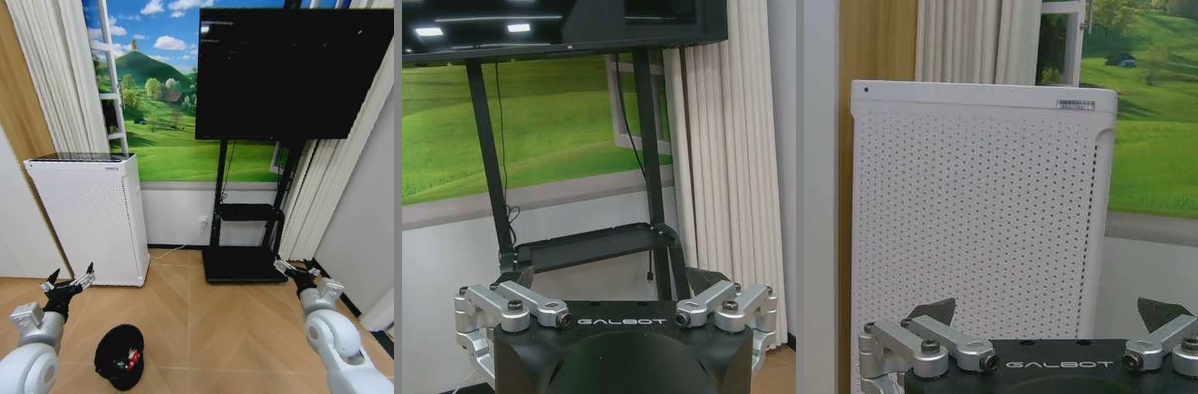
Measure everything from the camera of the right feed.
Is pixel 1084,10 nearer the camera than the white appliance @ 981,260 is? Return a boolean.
False
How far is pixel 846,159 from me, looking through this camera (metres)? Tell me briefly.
Measured from the camera, pixel 846,159 is 0.935 metres away.
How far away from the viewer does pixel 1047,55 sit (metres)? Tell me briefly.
Measured from the camera, pixel 1047,55 is 1.237 metres away.
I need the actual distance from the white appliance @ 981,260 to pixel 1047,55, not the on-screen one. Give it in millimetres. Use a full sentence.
The white appliance @ 981,260 and pixel 1047,55 sit about 746 millimetres from each other.
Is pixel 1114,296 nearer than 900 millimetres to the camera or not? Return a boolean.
False
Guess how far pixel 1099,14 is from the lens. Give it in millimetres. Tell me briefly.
The range from the camera to pixel 1099,14 is 1183 millimetres.
